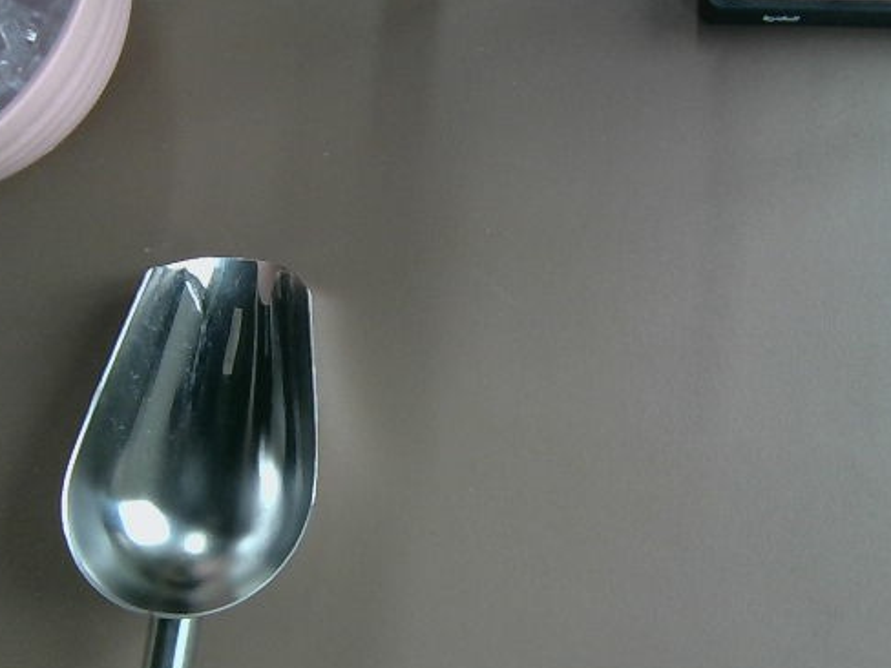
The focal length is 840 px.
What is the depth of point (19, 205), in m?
0.374
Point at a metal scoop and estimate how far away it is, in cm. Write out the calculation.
Location: (198, 437)
Opposite edges: (67, 474), (289, 557)
Size in pixels = sqrt((289 - 67)^2 + (557 - 474)^2) = 237 px
True size ≈ 9.3 cm
Depth = focal length * true size / size in pixels = 840 * 9.3 / 237 = 33.0 cm
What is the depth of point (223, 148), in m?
0.376
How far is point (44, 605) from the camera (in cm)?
36.4
